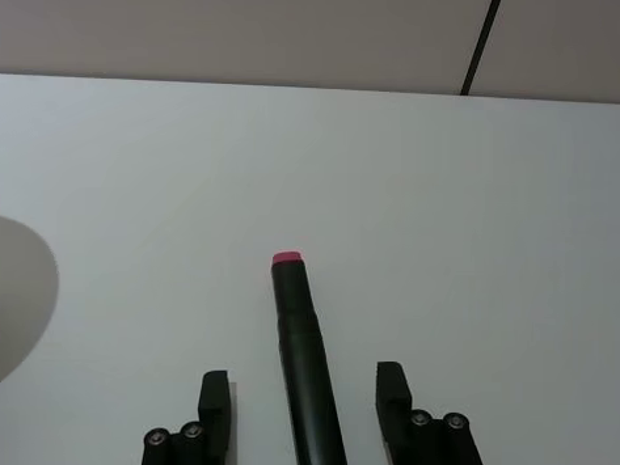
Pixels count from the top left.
Prompt: Based on this photo, what's the distance between the pen seen at (292,307) and pixel (518,242)? [cm]
Response: approx. 12.0 cm

Prompt: I need to know if the pen seen at (292,307) is closer than 10 cm to the camera. Answer yes or no.
Response: no

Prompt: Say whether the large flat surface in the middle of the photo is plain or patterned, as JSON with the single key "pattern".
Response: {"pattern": "plain"}

Prompt: How far from the camera would you say pixel (559,337) is? [cm]
Response: approx. 22.1 cm

Prompt: I want to know how far pixel (518,242) is from the camera. [cm]
Response: approx. 24.5 cm

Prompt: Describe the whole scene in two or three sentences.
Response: A slim black pen-like object with a pinkish-red end lies on a plain white surface, between two black gripper fingers at the bottom of the view. A grey rounded shape shows at the left edge. Beyond the far edge of the surface is a greyish-beige area crossed by a thin dark strip.

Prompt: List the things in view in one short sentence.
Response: In view are a black pen-like object with a pinkish-red end, two black gripper fingers with screws, a white surface, a grey rounded shape at the left and a thin dark strip at the top.

